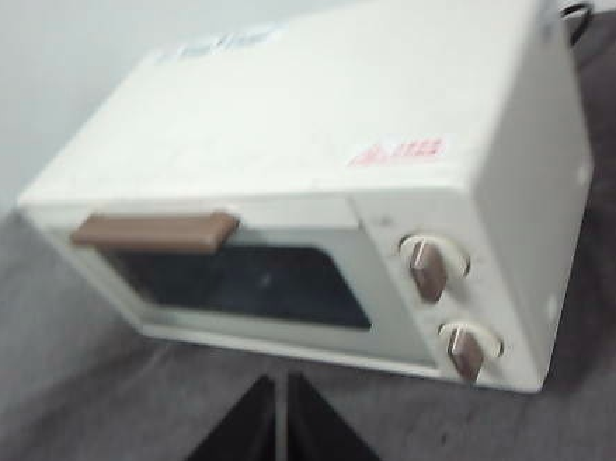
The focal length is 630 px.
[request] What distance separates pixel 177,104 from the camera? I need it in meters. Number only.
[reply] 0.488
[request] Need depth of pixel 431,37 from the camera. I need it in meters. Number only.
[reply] 0.392
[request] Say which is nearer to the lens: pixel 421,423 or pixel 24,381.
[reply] pixel 421,423
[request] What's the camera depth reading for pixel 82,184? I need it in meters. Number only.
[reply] 0.457
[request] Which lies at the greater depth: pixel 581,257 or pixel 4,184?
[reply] pixel 4,184
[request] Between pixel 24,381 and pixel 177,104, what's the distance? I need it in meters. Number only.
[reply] 0.364
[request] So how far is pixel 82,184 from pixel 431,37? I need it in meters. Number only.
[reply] 0.262
